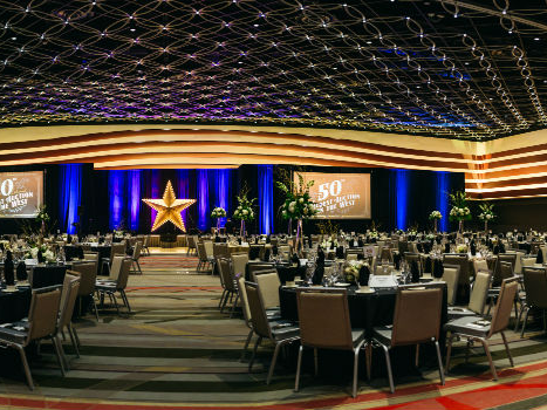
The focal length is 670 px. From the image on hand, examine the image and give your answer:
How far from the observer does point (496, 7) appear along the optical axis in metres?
11.8

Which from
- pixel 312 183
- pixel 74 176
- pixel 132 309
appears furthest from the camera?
pixel 74 176

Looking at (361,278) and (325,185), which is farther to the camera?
(325,185)

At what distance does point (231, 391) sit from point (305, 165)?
60.3 ft

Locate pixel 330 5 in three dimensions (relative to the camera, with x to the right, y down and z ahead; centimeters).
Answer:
(95, -342, 1184)

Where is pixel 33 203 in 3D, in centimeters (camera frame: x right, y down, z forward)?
(-838, -6, 2268)

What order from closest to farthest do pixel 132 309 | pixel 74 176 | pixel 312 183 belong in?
1. pixel 132 309
2. pixel 312 183
3. pixel 74 176

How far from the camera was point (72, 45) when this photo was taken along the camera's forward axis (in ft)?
43.9

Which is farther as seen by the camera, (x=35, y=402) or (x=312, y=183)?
(x=312, y=183)

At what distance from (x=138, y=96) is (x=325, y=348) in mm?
14878

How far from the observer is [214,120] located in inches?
909

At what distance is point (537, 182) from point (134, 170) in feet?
47.7

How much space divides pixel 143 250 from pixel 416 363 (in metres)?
16.0

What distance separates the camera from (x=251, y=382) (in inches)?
202

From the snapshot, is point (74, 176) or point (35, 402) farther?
point (74, 176)

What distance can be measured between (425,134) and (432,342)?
22067mm

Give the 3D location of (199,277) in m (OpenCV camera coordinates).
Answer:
(-1.46, 1.42, 13.19)

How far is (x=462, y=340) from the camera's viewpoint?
6.84m

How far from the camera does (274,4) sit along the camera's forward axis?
461 inches

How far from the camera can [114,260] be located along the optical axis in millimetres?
8260

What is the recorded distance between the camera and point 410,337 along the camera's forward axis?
4.90 meters

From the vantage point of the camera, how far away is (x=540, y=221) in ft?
86.3

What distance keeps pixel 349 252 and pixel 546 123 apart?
1711 centimetres
